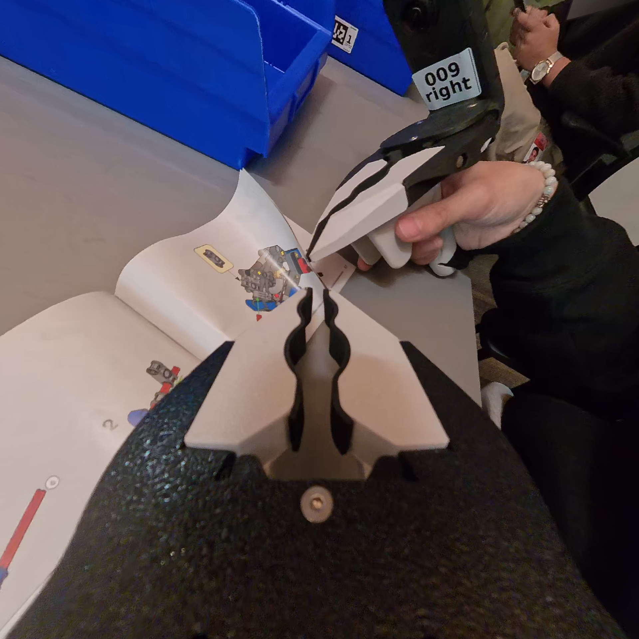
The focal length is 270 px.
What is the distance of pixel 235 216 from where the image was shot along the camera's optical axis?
0.672 feet

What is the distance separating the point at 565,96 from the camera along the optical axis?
0.69 metres

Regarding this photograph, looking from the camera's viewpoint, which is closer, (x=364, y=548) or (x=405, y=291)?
(x=364, y=548)

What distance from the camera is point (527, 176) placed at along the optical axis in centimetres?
19.2

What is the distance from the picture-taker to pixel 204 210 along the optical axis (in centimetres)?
19.8

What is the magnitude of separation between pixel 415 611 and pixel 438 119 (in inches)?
9.61

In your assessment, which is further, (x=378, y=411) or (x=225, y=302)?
(x=225, y=302)

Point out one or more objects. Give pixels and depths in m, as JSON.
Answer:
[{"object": "open instruction booklet", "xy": [179, 276], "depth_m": 0.157}]

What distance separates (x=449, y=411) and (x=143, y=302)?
6.22 inches

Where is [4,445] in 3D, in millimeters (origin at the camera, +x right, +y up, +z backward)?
(-132, -53, -112)

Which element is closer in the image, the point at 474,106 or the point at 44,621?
the point at 44,621

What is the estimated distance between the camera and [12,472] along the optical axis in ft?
0.36

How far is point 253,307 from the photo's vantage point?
16.9 cm

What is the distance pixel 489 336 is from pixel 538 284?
0.328ft

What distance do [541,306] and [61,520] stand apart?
349 mm

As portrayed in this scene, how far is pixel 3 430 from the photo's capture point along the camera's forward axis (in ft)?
0.37

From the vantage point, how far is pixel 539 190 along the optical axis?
19.7 centimetres

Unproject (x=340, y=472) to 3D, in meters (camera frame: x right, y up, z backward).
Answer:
(0.012, -0.088, -0.154)
